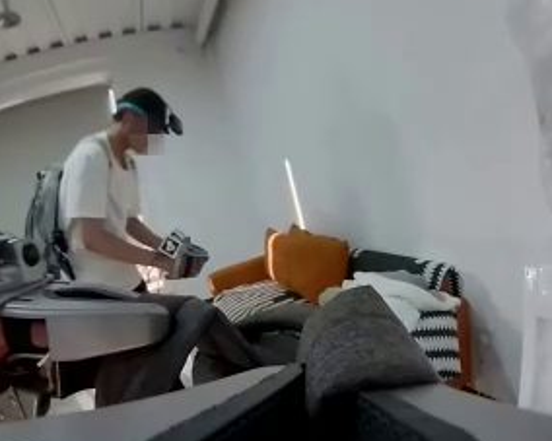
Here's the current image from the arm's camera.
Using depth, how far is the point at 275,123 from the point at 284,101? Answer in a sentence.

The 3D distance between the point at 275,123 and the point at 284,101 comes to 0.206 metres.

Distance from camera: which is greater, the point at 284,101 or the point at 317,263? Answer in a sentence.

Looking at the point at 284,101 and the point at 317,263, the one further back is the point at 284,101.

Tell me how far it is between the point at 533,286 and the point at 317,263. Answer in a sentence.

Taking depth into account, the point at 533,286 and the point at 317,263 are 1.060 metres apart.

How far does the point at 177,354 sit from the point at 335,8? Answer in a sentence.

The estimated distance from the point at 177,354 to the point at 335,8 is 1.377 metres.

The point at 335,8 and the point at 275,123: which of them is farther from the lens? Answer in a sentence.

Seen from the camera, of the point at 335,8 and the point at 275,123 the further one is the point at 275,123.

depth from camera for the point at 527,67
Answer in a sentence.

In camera coordinates, the point at 527,67 has a depth of 0.354 metres.

